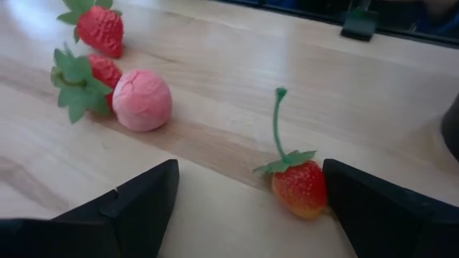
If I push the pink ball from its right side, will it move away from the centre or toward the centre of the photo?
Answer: away from the centre
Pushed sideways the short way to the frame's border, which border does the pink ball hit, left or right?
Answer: left
